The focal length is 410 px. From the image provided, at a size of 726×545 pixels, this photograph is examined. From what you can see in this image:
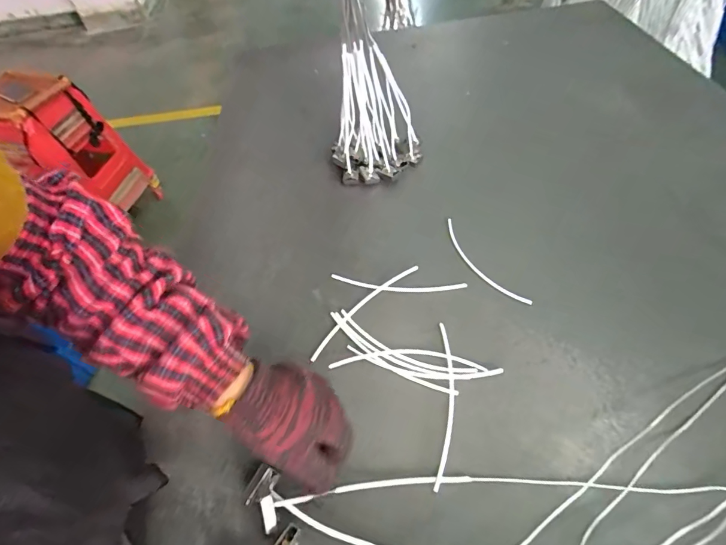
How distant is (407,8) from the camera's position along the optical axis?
1.867m

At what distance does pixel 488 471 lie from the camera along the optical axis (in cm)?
41.4

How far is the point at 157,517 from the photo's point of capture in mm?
434

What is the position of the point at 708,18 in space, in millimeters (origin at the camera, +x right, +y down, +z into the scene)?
(1318, -964, 1461)

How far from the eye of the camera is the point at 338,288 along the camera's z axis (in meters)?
0.570

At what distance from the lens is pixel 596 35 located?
1.049 metres

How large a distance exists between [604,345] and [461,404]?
19.0 cm

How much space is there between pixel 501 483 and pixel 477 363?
0.124m

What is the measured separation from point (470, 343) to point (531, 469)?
0.146 m

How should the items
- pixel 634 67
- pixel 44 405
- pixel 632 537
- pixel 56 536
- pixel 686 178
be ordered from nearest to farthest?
pixel 56 536 < pixel 44 405 < pixel 632 537 < pixel 686 178 < pixel 634 67

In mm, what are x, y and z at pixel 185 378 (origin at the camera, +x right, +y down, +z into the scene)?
(-138, 83, 329)

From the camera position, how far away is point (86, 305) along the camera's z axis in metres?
0.316

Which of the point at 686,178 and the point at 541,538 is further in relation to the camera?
the point at 686,178

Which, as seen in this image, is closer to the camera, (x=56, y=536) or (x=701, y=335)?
(x=56, y=536)

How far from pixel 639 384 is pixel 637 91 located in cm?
77.2

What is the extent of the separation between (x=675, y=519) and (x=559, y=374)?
0.154 metres

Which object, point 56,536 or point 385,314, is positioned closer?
point 56,536

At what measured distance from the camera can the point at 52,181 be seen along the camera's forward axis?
1.072ft

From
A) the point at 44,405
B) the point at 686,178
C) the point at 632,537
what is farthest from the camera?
the point at 686,178

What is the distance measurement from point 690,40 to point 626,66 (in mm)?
906

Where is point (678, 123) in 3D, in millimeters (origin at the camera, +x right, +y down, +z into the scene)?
(649, -305, 802)

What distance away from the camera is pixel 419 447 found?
1.428ft

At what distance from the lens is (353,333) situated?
0.523m
